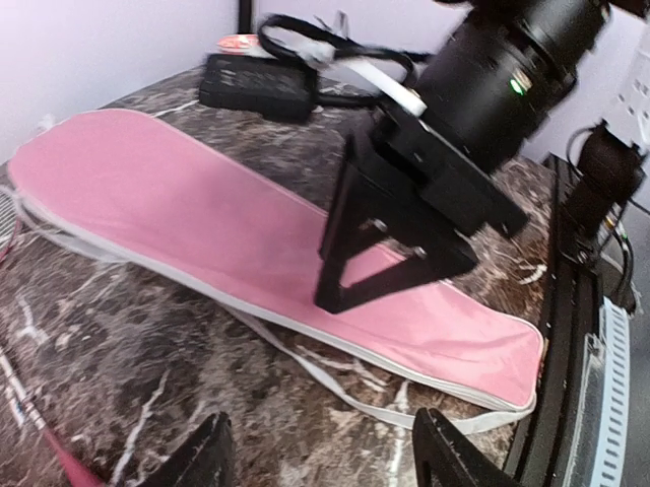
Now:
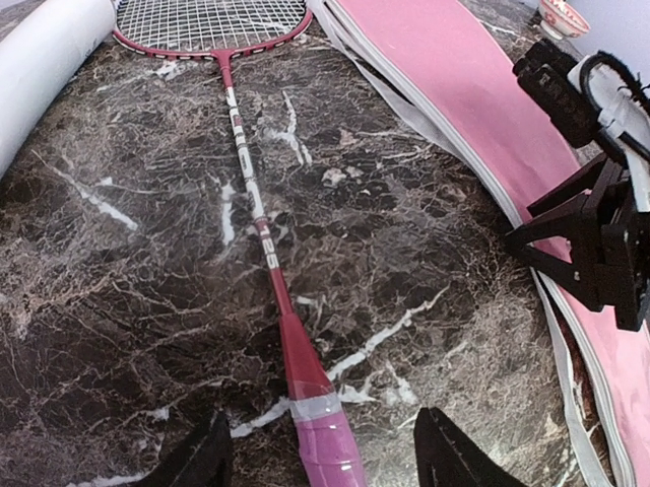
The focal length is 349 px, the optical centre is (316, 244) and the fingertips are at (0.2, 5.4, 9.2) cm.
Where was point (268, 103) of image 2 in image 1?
[11, 311]
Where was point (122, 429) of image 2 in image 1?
out of view
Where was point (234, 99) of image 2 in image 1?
out of view
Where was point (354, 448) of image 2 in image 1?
out of view
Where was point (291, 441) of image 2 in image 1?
out of view
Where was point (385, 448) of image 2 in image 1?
out of view
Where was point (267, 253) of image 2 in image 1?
[35, 420]
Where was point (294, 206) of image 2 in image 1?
[47, 377]
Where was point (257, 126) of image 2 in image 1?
[9, 334]
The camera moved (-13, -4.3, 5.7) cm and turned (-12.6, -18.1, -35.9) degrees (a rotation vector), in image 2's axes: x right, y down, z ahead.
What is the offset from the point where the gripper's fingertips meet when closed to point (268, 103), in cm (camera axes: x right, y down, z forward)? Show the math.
Same point in image 1: (11, 311)
Lens distortion: too large to triangulate
Depth by eye ≈ 23.4 cm
Right of the camera ≈ -3.4 cm
Down from the camera ≈ -10.1 cm
Offset = (right, down, depth) - fingertips = (-3.4, -10.1, 23.4) - (0.2, 5.4, 9.2) = (-3.6, -15.5, 14.2) cm
Would the fingertips close on that exact spot? no
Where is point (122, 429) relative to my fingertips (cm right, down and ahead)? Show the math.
Same point in image 1: out of view, so can't triangulate
Depth by eye ≈ 13.6 cm
Right of the camera ≈ -9.5 cm
Down from the camera ≈ 9.0 cm
Offset = (right, down, depth) - fingertips = (-9.5, 9.0, 13.6) - (0.2, 5.4, 9.2) = (-9.7, 3.6, 4.4) cm
Would the fingertips close on that exact spot? no
